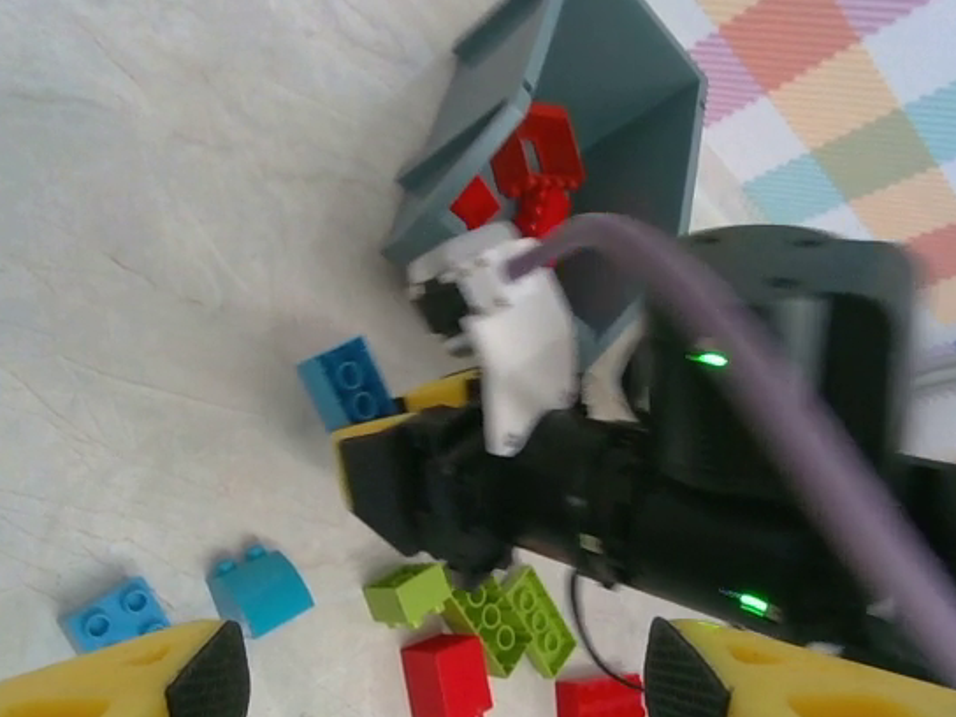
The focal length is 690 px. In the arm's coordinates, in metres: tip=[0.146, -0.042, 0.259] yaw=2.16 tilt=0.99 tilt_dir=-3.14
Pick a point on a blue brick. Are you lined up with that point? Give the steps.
Blue brick: pixel (129, 612)
Where the gripper would land if lowered straight down: (46, 632)
Error right in the image ≈ 0.024 m
Error up in the image ≈ 0.008 m
Image right, in the arm's axes = (cos(yaw), sin(yaw)) = (cos(2.16), sin(2.16)) = (-0.556, 0.831)
Image up, in the arm's axes = (-sin(yaw), cos(yaw)) = (-0.831, -0.556)
Move = error right × image right + error up × image up = 0.024 × (-0.556, 0.831) + 0.008 × (-0.831, -0.556) = (-0.020, 0.015) m
Goal = tip + move = (0.146, -0.042) + (-0.020, 0.015) = (0.126, -0.027) m
Distance to move = √((-0.020)² + 0.015²) = 0.025 m
Lined up (within 0.02 m)? 0.025 ≥ 0.02, so no
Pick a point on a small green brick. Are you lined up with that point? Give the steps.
Small green brick: pixel (413, 591)
Where the gripper would land if lowered straight down: (46, 632)
Error right in the image ≈ 0.158 m
Error up in the image ≈ 0.018 m
Image right, in the arm's axes = (cos(yaw), sin(yaw)) = (cos(2.16), sin(2.16)) = (-0.556, 0.831)
Image up, in the arm's axes = (-sin(yaw), cos(yaw)) = (-0.831, -0.556)
Move = error right × image right + error up × image up = 0.158 × (-0.556, 0.831) + 0.018 × (-0.831, -0.556) = (-0.103, 0.121) m
Goal = tip + move = (0.146, -0.042) + (-0.103, 0.121) = (0.043, 0.079) m
Distance to move = √((-0.103)² + 0.121²) = 0.159 m
Lined up (within 0.02 m)? 0.159 ≥ 0.02, so no
